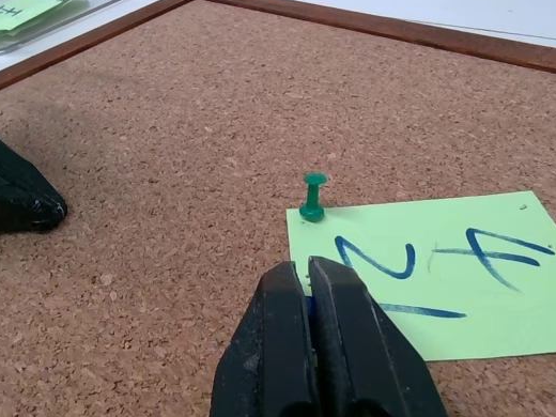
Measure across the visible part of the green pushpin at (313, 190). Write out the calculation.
True size ≈ 1.5 cm
Edges: (310, 221), (316, 172)
Size in pixels = √((316 - 310)² + (221 - 172)²) = 49 px
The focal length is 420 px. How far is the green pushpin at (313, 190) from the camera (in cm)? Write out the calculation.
Distance from the camera = focal length · true size / size in pixels = 420 · 1.5 / 49 = 12.9 cm
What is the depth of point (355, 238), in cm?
12.2
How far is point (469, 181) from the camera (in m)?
0.134
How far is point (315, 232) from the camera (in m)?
0.126
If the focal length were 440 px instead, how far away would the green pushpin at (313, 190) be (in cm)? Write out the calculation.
Distance from the camera = focal length · true size / size in pixels = 440 · 1.5 / 49 = 13.5 cm
